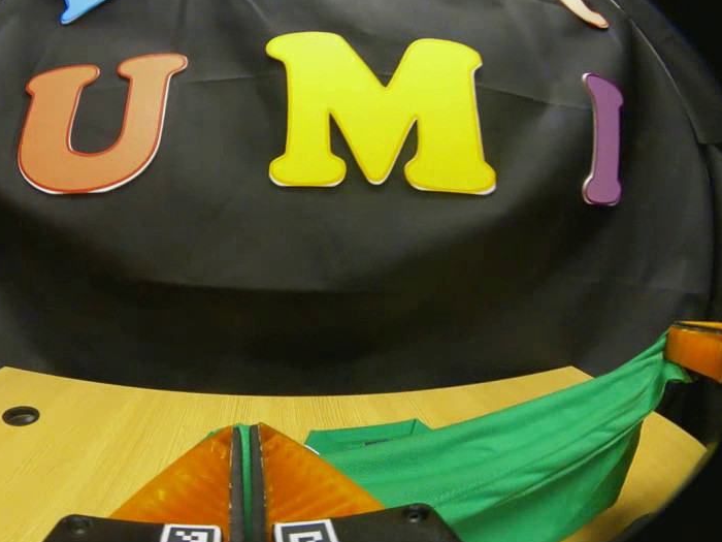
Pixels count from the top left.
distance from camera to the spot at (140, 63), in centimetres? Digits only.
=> 33.2
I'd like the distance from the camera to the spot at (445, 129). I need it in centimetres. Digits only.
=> 44.6
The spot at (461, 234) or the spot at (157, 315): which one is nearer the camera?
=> spot at (157, 315)
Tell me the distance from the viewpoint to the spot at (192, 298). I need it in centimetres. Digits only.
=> 40.8
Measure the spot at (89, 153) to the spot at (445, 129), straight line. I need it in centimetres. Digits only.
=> 52.8
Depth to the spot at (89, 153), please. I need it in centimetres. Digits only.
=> 32.7
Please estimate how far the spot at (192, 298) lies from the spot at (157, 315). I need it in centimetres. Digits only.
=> 6.1
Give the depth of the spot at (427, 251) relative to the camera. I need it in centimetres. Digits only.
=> 47.5
